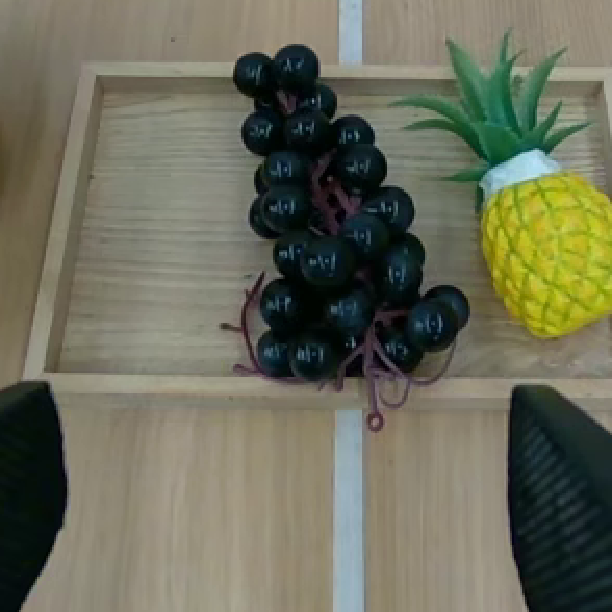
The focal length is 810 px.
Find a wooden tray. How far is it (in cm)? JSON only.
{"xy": [155, 255], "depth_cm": 36.9}
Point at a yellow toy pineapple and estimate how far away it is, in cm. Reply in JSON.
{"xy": [563, 255], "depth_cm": 30.9}
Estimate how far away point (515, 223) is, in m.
0.32
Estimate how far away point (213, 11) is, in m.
0.43
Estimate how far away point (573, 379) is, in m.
0.33
